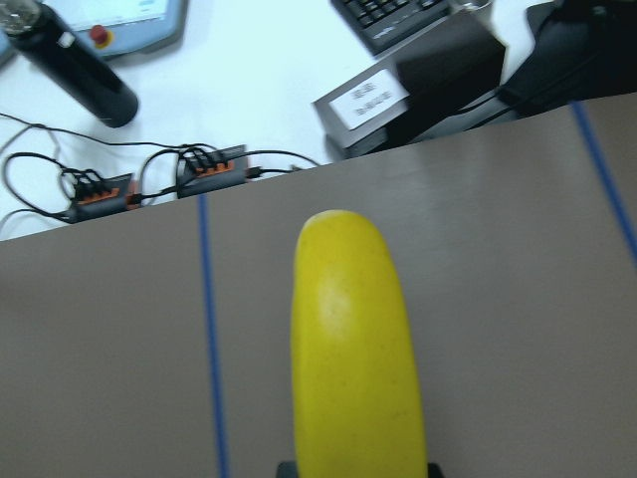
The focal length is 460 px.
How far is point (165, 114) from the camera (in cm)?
69.3
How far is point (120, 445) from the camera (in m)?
0.431
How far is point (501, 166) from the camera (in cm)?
45.2
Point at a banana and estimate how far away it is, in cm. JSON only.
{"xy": [359, 423], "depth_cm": 12.3}
